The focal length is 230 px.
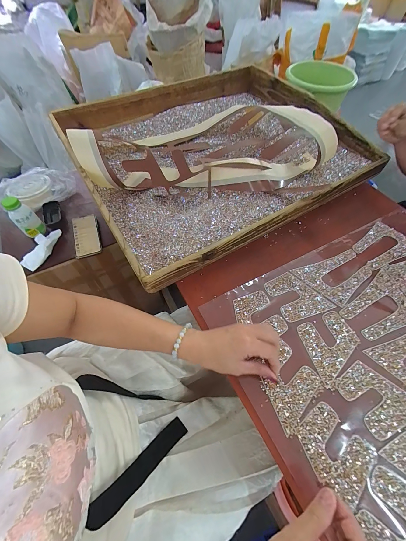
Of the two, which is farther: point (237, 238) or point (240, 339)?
point (237, 238)

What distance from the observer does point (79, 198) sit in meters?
0.820

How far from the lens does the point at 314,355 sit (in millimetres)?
384

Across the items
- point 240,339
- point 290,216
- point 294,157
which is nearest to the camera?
point 240,339

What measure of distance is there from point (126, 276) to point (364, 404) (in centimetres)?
76.9

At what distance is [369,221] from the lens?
1.804ft

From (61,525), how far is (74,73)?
2519mm

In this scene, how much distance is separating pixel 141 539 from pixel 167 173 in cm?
70.2

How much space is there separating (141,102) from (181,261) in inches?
23.75

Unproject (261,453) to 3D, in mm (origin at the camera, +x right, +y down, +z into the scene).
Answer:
(101, 312, 392)

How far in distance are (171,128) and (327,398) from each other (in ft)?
2.636

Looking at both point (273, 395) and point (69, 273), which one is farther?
point (69, 273)

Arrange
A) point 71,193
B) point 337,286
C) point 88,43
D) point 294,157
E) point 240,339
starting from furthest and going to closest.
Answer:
point 88,43
point 71,193
point 294,157
point 337,286
point 240,339

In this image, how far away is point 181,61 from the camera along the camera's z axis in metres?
1.402

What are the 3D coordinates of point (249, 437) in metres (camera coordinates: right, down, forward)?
(0.082, 0.294, 0.405)

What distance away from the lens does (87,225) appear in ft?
2.408

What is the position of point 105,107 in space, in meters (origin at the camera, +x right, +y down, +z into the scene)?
(-0.283, -0.472, 0.665)

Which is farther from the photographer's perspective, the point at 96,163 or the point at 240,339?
the point at 96,163

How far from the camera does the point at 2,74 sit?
116.6cm

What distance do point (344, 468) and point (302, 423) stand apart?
6.7cm

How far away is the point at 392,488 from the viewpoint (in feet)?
0.977

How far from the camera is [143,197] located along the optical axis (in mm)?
563

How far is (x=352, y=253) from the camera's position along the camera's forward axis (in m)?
0.498
